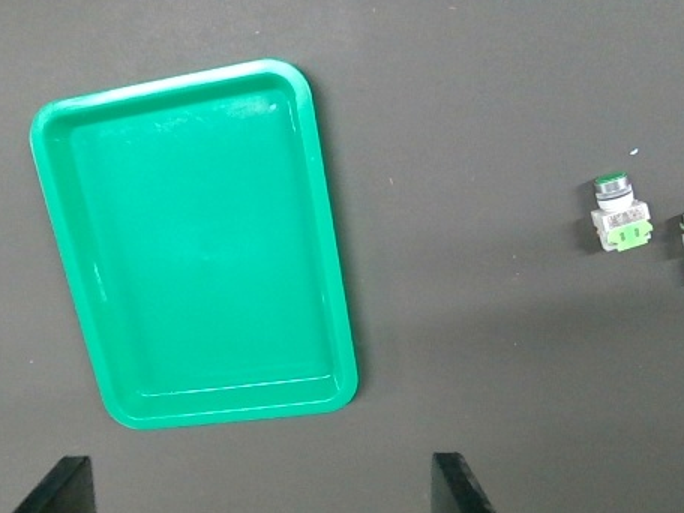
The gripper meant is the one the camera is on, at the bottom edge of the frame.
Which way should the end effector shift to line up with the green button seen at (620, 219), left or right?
Right.
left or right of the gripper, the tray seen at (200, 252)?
Left.
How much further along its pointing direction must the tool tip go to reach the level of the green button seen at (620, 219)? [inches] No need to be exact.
Approx. 13 inches.
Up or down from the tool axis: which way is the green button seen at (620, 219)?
Up.
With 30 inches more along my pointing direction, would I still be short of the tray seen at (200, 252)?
No.
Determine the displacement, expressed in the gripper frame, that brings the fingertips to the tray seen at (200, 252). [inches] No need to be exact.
Left by 4 inches / up by 2 inches / forward by 16 inches.
